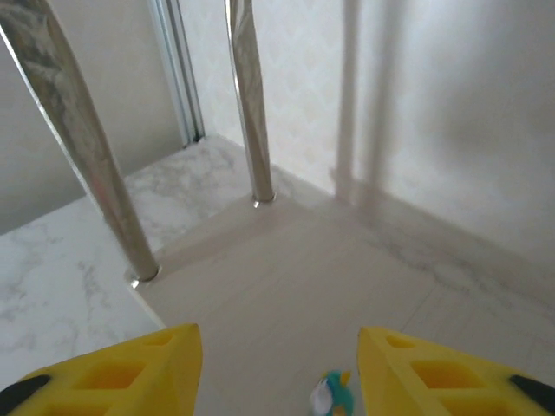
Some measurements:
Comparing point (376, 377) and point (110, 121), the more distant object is point (110, 121).
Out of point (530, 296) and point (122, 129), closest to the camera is point (530, 296).
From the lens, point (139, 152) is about 26.6 inches away.
